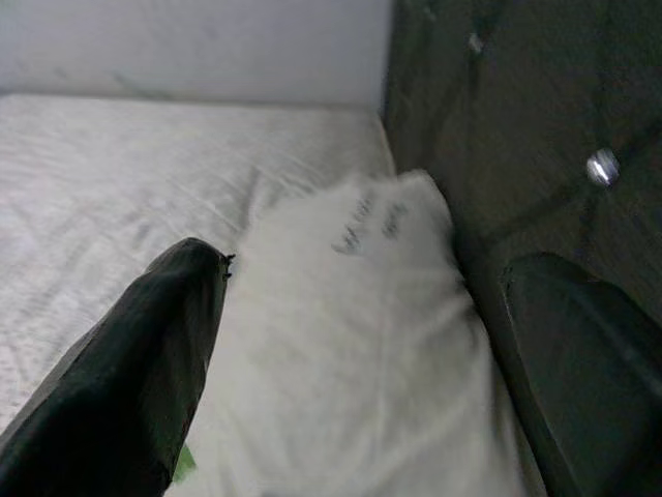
<question>Guess how far the surface at (545, 152) is from the lens. A rough figure will do. Spell it out.</question>
<answer>thirty-four centimetres</answer>
<question>Is the surface at (295, 329) more in the foreground than the surface at (171, 310)?</question>
<answer>no</answer>
<question>Guess how far the surface at (444, 252) is from the lens. A rough figure will do. Spell it out.</question>
<answer>forty-eight centimetres</answer>
<question>Give the depth of the surface at (565, 118) relative to the camera. A rough figure will do. Spell it out.</question>
<answer>thirty-two centimetres</answer>
<question>What's the depth of the surface at (515, 215) in this frame? A rough figure will do. Spell it out.</question>
<answer>thirty-nine centimetres</answer>
